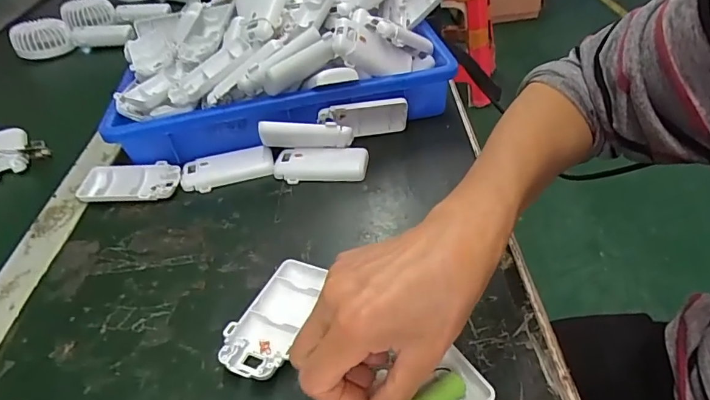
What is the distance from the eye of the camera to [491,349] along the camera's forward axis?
1.019ft

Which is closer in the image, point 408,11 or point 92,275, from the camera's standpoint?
point 92,275

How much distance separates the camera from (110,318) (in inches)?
14.84

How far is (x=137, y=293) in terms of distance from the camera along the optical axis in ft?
1.292

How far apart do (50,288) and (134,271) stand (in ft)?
0.222

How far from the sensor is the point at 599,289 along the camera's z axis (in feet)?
4.024

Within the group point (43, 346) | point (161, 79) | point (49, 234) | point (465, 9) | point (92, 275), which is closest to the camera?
point (43, 346)

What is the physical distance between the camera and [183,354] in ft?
1.122

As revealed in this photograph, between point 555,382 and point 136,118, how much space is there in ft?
1.532

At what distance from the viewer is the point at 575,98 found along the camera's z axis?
1.083 ft

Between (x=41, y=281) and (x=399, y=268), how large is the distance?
34.5cm

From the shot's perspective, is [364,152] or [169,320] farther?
[364,152]

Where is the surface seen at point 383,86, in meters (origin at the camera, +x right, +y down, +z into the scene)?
(0.030, -0.118, 0.485)

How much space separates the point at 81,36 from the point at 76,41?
12mm

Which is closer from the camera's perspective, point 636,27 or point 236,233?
point 636,27

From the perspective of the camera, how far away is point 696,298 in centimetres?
39.0

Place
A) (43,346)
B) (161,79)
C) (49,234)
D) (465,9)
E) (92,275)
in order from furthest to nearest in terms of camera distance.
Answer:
(465,9) → (161,79) → (49,234) → (92,275) → (43,346)

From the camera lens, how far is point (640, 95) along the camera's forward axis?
0.290 meters

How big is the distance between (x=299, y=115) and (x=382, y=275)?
0.976 feet

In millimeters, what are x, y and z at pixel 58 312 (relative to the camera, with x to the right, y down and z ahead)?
(-236, 90, 391)

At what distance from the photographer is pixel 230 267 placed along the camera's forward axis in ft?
1.315

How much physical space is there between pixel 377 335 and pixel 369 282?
0.025 metres

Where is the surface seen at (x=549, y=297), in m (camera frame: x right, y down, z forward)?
(0.526, 0.263, 1.225)
